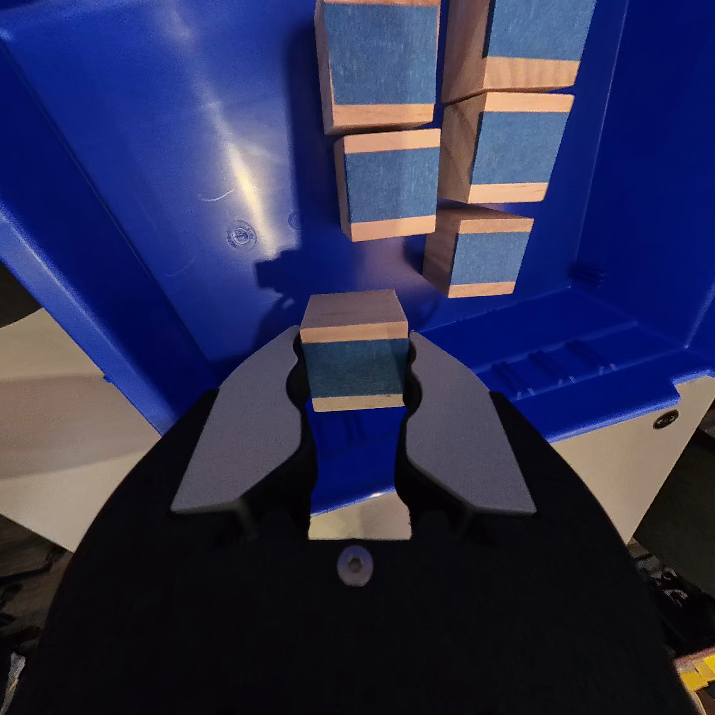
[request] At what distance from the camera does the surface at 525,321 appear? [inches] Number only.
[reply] 7.9
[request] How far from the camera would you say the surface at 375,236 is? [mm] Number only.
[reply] 135
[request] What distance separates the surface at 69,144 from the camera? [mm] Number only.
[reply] 130
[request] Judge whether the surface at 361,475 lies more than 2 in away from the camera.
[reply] yes
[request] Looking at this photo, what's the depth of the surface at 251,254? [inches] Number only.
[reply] 6.6
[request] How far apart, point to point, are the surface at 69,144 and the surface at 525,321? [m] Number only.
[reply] 0.257
